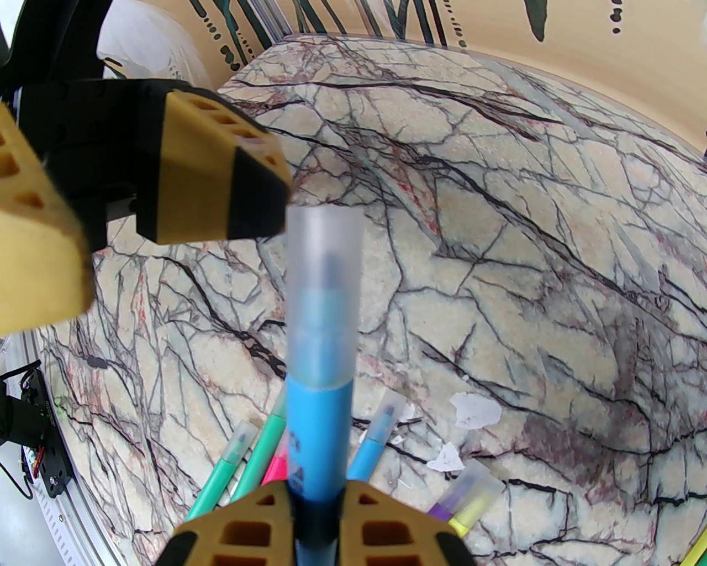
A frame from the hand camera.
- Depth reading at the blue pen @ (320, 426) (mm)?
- Around 72mm.
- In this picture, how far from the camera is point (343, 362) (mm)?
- Around 70mm.
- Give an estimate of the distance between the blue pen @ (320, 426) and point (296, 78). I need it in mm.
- Around 529mm.
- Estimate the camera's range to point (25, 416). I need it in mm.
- Around 326mm.
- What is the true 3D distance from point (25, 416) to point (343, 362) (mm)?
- Around 477mm.
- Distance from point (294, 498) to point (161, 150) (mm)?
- Around 115mm.
